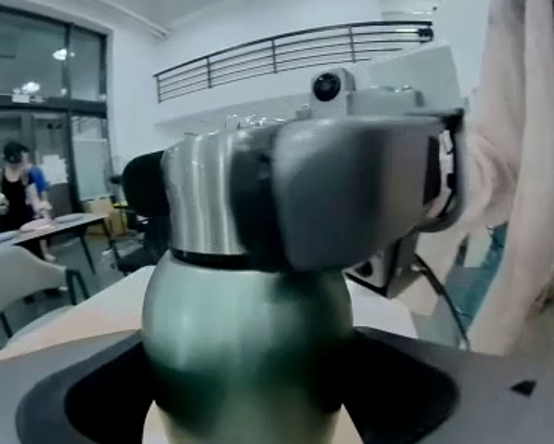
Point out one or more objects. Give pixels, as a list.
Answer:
- bottle [246, 329]
- lid [198, 197]

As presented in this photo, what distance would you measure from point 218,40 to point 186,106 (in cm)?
172.4

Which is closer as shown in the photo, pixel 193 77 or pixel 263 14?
pixel 263 14

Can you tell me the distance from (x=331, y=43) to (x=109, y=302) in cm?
513.3

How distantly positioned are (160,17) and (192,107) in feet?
8.556

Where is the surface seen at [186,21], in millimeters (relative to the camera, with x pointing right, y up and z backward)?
(-2091, 4982, -4228)

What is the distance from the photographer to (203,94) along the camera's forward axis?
15.201 feet

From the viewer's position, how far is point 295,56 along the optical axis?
12.985 feet

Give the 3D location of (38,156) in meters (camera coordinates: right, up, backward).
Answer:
(-4.120, 1.157, -2.635)

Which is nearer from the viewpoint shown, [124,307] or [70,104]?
[124,307]

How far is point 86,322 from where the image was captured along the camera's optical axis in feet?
1.179

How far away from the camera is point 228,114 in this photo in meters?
4.821

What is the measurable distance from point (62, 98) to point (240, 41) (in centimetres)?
383.3

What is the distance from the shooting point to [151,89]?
4799mm

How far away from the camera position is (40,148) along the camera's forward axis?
265.1 centimetres

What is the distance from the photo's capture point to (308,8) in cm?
354.8

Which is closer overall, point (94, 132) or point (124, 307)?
point (124, 307)

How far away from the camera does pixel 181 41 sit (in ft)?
14.442
